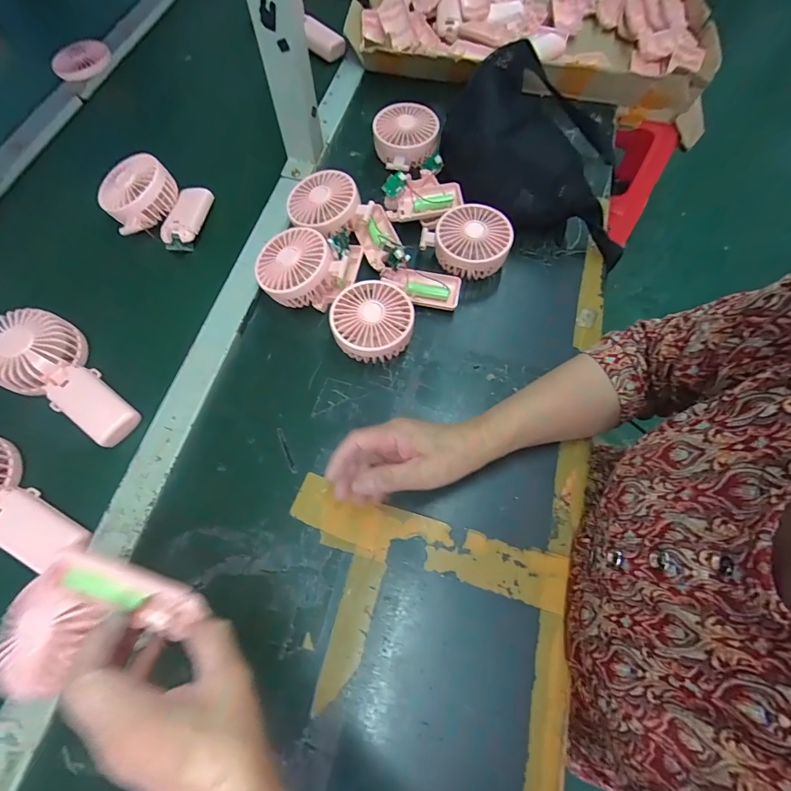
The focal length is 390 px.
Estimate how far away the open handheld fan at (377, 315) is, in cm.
43.5
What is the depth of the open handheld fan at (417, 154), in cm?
51.5
